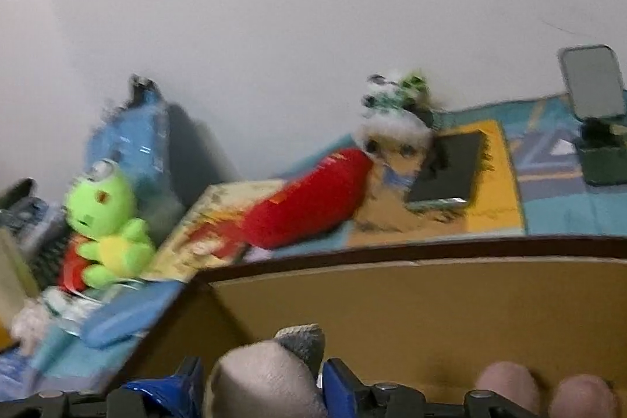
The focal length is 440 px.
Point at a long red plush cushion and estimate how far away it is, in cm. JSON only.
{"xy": [310, 205], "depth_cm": 47.7}
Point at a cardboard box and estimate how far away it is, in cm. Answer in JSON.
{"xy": [465, 308], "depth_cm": 22.4}
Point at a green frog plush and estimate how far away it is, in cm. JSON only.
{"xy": [109, 247], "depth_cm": 60.4}
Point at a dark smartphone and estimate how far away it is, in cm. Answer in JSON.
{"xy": [446, 181], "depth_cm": 42.9}
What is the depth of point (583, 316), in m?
0.184
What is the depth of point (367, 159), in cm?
54.5
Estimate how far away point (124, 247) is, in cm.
59.3
